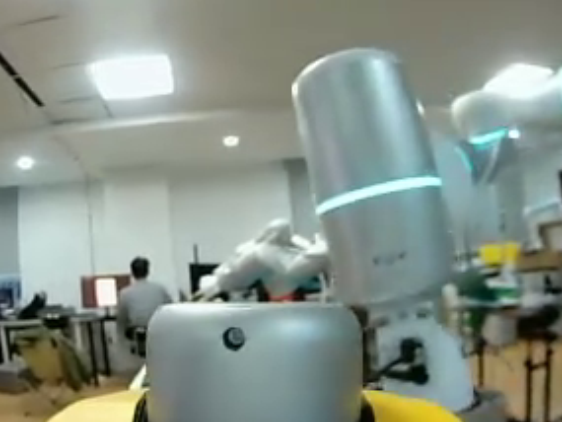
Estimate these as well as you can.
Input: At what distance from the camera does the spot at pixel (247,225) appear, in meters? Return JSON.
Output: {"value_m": 4.87}
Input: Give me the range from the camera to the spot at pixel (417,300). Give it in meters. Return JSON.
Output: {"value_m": 0.28}
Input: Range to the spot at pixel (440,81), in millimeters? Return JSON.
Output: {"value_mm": 3727}
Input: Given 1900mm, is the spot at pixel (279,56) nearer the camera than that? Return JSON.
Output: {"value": false}
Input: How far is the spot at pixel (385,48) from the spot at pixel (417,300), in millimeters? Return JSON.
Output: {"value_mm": 3170}
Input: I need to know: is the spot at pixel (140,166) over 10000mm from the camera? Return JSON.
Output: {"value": false}
